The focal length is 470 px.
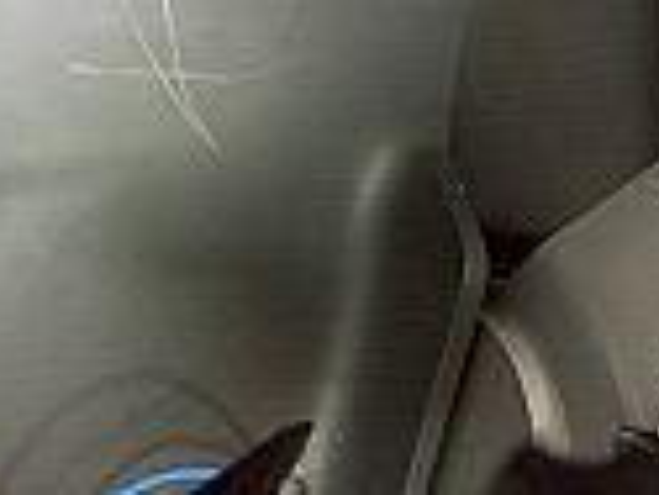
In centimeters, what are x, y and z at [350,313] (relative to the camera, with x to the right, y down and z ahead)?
(0.9, 2.8, 19.9)

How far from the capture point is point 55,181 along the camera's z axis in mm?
168

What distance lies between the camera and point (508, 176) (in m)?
0.261

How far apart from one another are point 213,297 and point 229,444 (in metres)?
0.062

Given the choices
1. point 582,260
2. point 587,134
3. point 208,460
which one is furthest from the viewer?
point 587,134

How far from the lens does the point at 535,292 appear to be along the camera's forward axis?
6.42 inches

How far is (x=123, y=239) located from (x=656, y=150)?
0.310 metres

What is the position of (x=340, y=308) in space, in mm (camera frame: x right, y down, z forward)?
(5, 26, 199)

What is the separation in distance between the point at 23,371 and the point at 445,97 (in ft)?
0.634

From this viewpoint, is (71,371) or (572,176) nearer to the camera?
(71,371)

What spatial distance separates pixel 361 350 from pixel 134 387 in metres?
0.088

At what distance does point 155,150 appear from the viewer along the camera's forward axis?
0.176m

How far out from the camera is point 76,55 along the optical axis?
166mm

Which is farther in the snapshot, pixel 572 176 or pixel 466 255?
pixel 572 176

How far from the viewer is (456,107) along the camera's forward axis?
246 millimetres

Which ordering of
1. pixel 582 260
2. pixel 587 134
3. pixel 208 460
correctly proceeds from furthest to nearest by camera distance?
pixel 587 134, pixel 208 460, pixel 582 260

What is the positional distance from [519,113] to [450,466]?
0.187m

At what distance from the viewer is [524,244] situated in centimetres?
27.1

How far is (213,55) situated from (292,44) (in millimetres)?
30

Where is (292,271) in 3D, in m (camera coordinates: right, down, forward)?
(-0.015, 0.010, 0.195)

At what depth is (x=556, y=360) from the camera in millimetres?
150

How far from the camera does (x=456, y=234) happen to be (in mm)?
174
